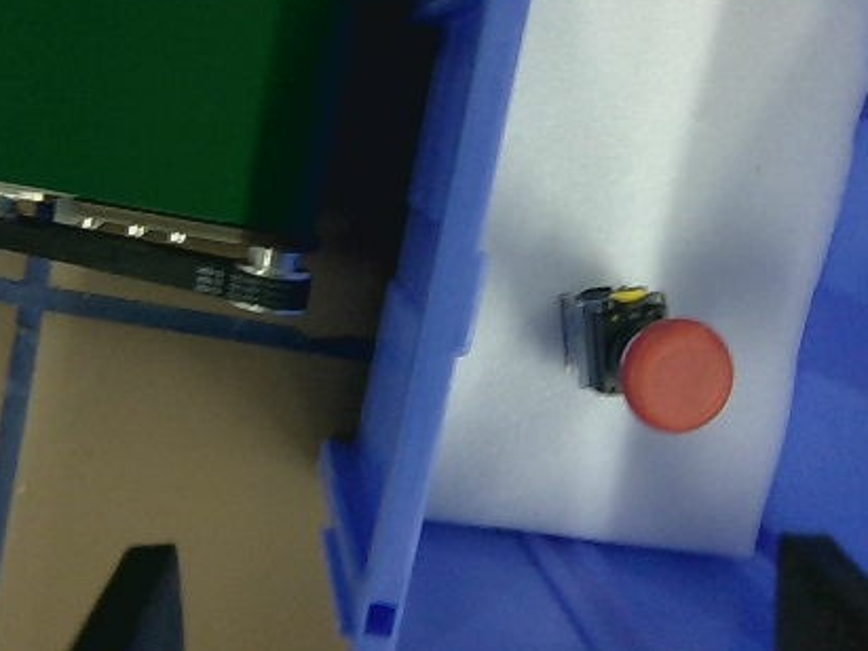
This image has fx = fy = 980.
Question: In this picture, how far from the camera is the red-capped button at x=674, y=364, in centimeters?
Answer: 32.0 cm

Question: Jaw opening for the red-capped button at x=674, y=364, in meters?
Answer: 0.037 m

